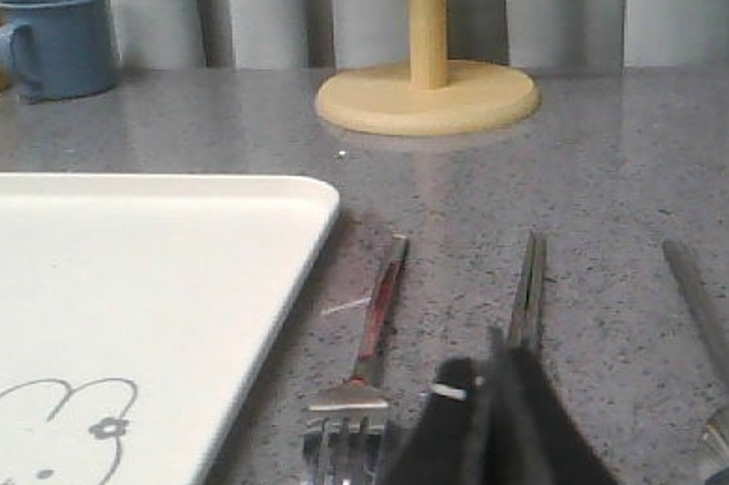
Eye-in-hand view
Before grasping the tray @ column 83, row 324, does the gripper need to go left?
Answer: Yes.
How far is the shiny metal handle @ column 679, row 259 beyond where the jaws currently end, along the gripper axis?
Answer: Approximately 25.4 cm.
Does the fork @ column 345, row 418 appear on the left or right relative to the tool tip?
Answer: Left.
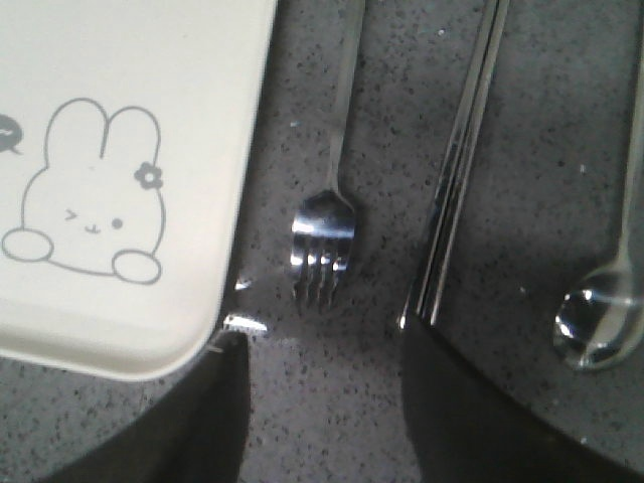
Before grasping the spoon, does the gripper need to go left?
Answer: No.
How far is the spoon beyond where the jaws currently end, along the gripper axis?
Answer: Approximately 8.4 cm.
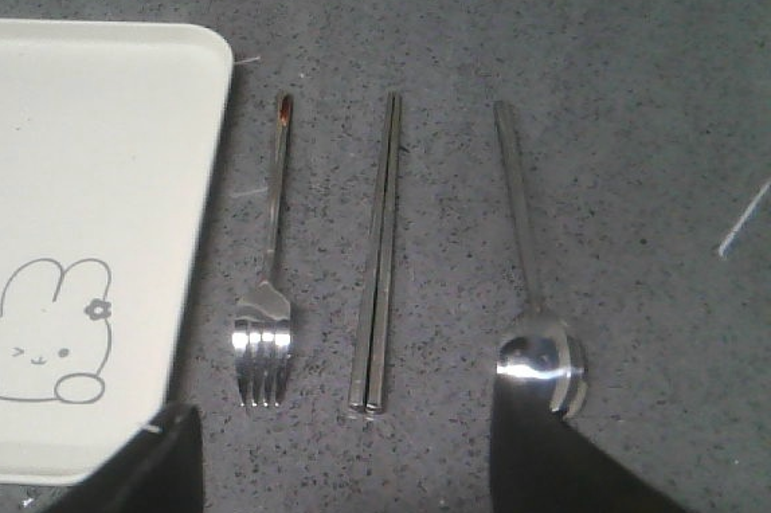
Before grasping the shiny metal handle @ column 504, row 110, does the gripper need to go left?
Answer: No.
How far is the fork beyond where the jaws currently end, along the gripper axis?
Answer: Approximately 16.6 cm.
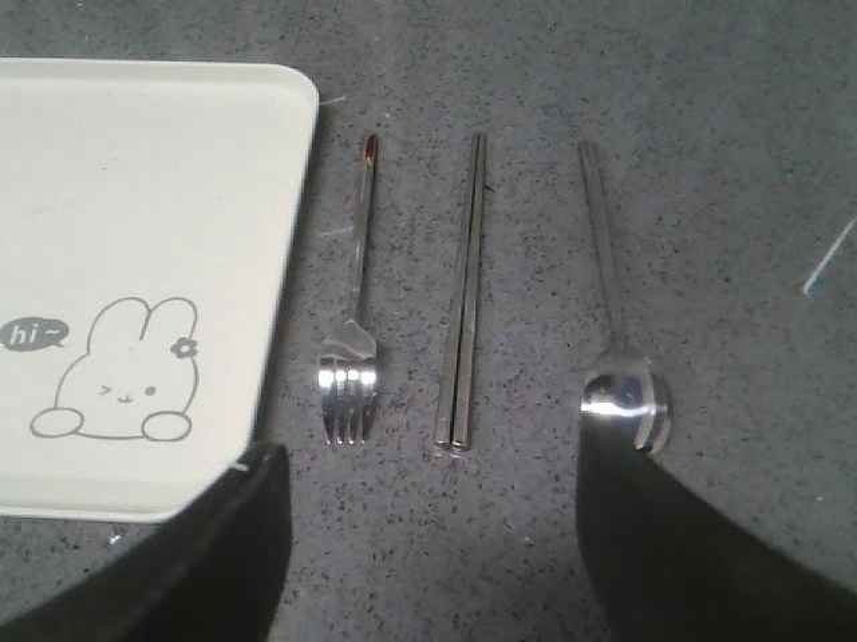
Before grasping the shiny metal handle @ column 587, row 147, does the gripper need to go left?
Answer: No.
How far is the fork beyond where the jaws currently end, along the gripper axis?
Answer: Approximately 16.9 cm.
